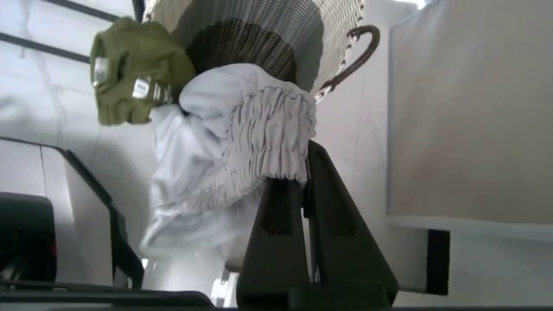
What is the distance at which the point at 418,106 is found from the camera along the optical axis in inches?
38.40

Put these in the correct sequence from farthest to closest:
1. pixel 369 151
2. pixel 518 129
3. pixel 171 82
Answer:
pixel 369 151 → pixel 518 129 → pixel 171 82

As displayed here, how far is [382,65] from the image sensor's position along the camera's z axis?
3.645ft

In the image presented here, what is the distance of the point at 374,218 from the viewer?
1.00 meters

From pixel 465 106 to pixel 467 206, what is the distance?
0.30 meters

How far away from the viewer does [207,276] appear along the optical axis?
797mm

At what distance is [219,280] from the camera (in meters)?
0.80

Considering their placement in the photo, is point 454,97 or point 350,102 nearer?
point 454,97

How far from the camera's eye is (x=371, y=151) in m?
1.03

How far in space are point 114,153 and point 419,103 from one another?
38.90 inches

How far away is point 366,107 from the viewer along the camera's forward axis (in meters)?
1.05

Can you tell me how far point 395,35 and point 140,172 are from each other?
1.08m

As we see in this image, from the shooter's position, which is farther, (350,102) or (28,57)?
(350,102)

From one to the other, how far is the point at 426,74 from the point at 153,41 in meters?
0.94

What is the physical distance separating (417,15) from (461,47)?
273mm

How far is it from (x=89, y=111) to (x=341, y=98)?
2.621 feet

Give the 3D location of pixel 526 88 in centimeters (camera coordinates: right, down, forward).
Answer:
(65.2, -17.0, 70.6)

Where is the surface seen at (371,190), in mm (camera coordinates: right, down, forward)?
(358, 129, 1012)

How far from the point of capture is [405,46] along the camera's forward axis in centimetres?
107.9

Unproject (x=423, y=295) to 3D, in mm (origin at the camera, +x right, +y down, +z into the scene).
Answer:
(501, 467, 916)

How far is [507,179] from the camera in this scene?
0.70 m

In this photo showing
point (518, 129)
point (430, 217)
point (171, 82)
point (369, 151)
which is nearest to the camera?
point (171, 82)
